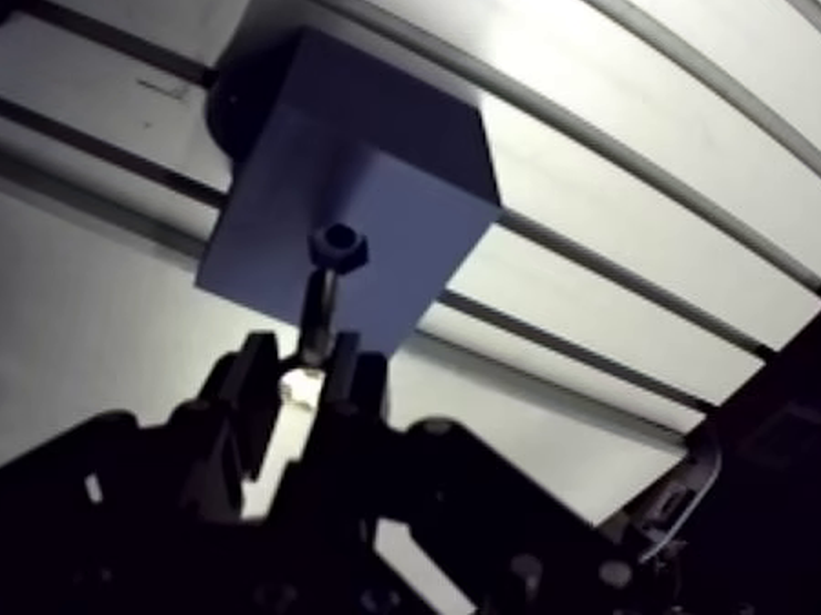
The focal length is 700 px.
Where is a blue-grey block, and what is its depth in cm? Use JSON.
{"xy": [354, 146], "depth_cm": 19.4}
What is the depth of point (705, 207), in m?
0.305
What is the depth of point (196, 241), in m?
0.299
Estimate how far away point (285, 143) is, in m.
0.191
